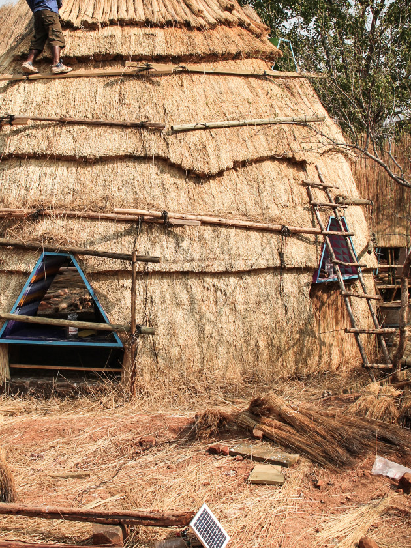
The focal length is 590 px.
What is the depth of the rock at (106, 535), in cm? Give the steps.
Endpoints: (92, 534), (123, 536)
Physical span ≈ 17.8 cm
Span in pixels = √((123 − 92)² + (536 − 534)²) = 31 px
Distance = focal length × physical span ÷ span in pixels = 590 × 17.8 ÷ 31 = 338.8 cm
